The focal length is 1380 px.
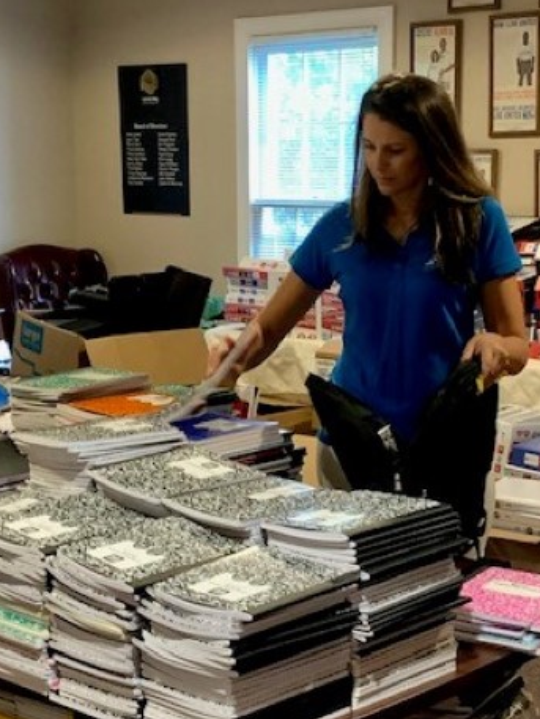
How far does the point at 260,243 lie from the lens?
277 inches

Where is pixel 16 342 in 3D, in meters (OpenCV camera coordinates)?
(-0.69, -0.05, 3.75)

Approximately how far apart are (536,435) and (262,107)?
2724 millimetres

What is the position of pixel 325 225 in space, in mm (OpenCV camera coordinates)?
(111, -271, 2809)

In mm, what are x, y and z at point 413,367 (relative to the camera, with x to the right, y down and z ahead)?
(278, 16, 2685)

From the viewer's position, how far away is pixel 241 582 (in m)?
1.90

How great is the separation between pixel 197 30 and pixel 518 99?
1.90 meters

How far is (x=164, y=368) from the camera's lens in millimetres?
3945

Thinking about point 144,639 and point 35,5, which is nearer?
point 144,639

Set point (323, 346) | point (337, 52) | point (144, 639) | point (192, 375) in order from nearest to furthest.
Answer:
point (144, 639) → point (192, 375) → point (323, 346) → point (337, 52)

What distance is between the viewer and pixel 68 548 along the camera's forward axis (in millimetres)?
2041

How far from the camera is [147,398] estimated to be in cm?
297

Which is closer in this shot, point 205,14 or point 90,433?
point 90,433

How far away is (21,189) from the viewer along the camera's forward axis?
7491mm

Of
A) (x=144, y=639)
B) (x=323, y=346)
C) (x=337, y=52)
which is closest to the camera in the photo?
(x=144, y=639)

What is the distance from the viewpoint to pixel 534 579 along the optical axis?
2.38 meters

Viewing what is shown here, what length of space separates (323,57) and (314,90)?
6.4 inches

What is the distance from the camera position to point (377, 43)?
6.36 metres

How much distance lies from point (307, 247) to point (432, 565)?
3.17ft

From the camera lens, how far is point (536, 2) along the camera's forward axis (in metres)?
5.83

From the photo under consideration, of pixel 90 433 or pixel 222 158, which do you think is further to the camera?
pixel 222 158

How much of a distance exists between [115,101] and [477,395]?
531 cm

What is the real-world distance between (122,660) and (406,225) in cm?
114
